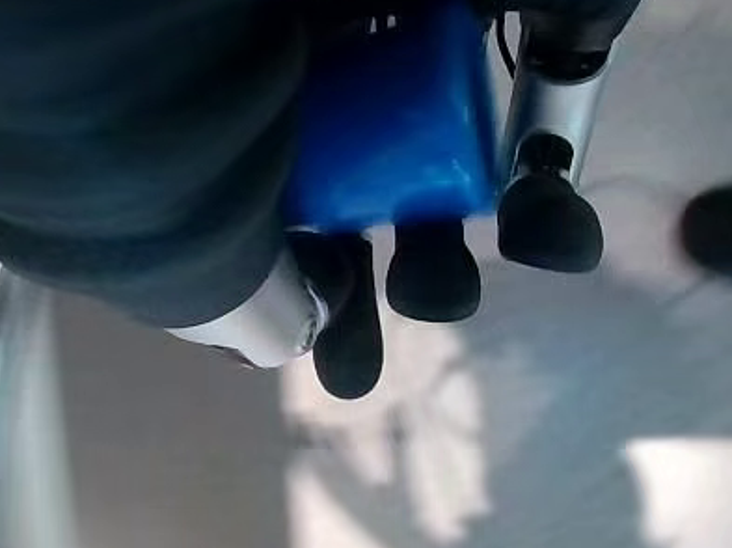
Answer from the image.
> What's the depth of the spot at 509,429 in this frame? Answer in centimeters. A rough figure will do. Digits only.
40
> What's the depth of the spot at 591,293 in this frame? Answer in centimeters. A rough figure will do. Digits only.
40
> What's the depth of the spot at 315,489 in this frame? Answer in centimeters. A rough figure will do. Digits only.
43
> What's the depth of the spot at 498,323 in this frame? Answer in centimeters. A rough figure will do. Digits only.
41
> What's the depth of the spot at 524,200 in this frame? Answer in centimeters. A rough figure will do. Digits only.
12
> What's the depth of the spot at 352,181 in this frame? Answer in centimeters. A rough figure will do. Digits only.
10
